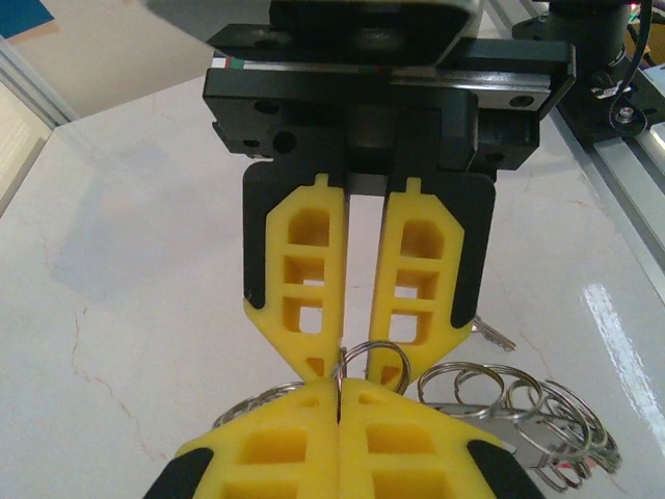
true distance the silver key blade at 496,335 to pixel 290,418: 23.0 cm
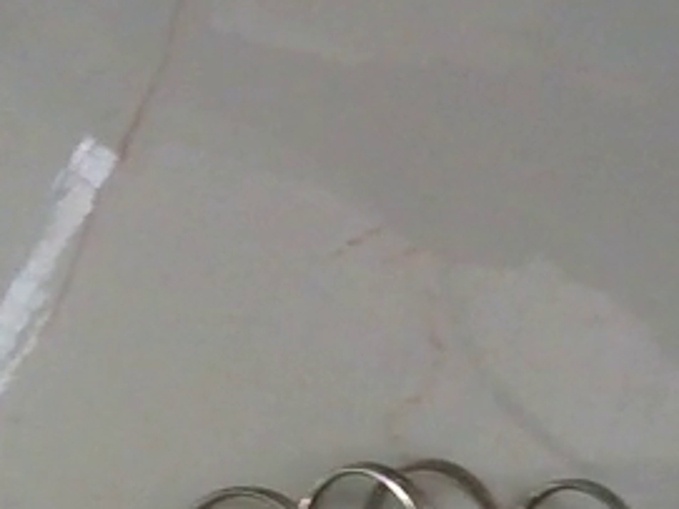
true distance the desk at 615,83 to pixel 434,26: 2.7 cm
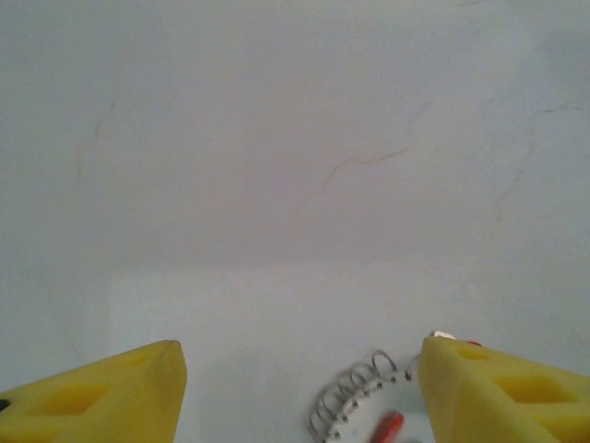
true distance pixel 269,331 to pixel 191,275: 7.3 cm
